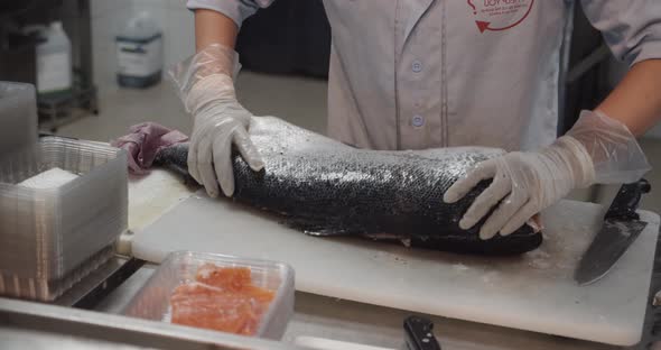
Give an estimate of the overall length of the transparent latex glove at [549, 174].
Answer:
Around 1.0 ft.
From where the camera stands, is the salmon slice at [221, 301] or the kitchen knife at [613, 233] closer?
Answer:
The salmon slice.
Please, the length of the plastic container with salmon slice at [186, 274]?
Answer:
Around 0.6 ft.
Could a parallel gripper set to 0.3 ft close around the salmon slice at [221, 301]? True or false?
Answer:
True.
